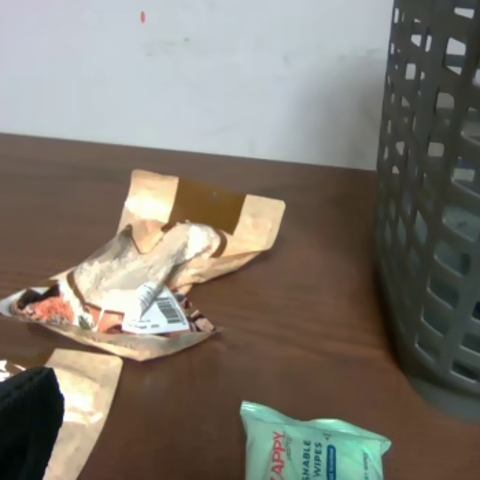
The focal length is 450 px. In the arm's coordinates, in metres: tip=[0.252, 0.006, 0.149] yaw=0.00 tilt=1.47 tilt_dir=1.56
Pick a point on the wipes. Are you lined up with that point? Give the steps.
Wipes: at (312, 450)
Where the gripper would land if it went straight down: below the image
Offset right in the image ≈ 0.033 m
Offset up in the image ≈ 0.071 m
Image right, in the arm's axes = (cos(yaw), sin(yaw)) = (cos(0.00), sin(0.00)) = (1.000, 0.000)
Image up, in the arm's axes = (-sin(yaw), cos(yaw)) = (0.000, 1.000)
Move = offset right × image right + offset up × image up = 0.033 × (1.000, 0.000) + 0.071 × (0.000, 1.000) = (0.033, 0.071) m
Target = tip + move = (0.252, 0.006) + (0.033, 0.071) = (0.285, 0.077) m
Length of the move = √(0.033² + 0.071²) = 0.078 m
Lined up (within 0.02 m)? 0.078 ≥ 0.02, so no
